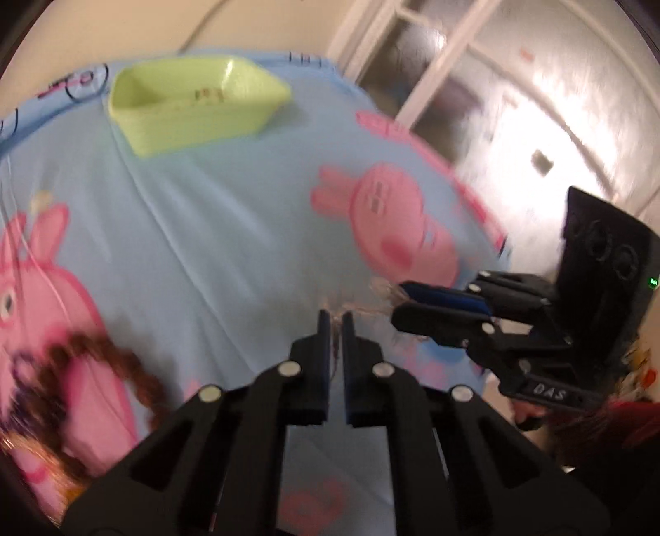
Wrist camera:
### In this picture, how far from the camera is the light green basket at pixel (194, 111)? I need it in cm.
14.1 cm

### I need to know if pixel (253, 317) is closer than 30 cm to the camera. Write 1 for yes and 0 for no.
1

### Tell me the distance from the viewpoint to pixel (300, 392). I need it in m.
0.073 m

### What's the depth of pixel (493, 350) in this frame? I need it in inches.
3.8 in

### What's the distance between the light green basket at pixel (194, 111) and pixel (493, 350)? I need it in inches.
9.3 in

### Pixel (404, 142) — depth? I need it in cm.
36.1 cm

